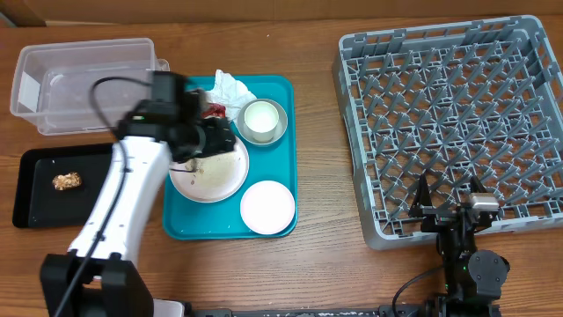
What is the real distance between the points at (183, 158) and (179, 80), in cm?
16.2
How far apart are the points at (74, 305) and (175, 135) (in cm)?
24.2
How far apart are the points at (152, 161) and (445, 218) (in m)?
0.484
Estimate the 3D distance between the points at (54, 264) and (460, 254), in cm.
58.9
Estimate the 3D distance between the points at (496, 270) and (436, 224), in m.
0.121
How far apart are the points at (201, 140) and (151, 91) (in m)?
0.128
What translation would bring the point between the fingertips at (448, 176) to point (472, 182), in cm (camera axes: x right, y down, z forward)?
4.6, 1.1, 0.0
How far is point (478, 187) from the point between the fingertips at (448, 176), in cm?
5.4
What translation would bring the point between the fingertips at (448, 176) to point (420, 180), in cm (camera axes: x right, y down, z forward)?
-5.3, 0.6, -0.7
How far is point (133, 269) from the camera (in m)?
0.416
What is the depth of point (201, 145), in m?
0.709
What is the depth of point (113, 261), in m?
0.411
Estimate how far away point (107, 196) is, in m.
0.469
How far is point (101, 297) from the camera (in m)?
0.450
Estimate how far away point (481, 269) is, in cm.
58.7
